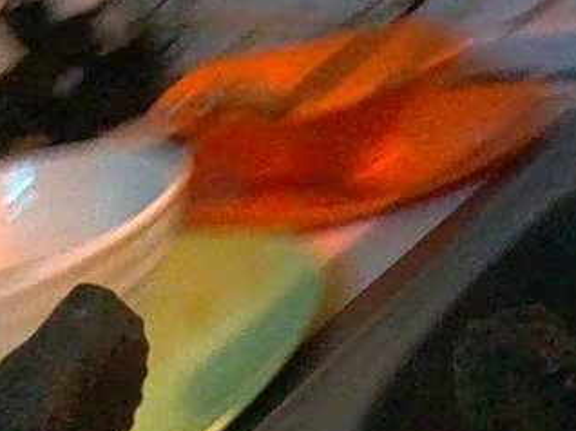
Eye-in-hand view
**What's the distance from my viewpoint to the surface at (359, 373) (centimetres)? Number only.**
24.4

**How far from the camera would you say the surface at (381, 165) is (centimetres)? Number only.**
39.0

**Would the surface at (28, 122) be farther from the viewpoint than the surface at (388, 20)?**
yes

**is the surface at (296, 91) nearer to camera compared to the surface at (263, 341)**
no

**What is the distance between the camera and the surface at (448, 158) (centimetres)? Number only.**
37.7

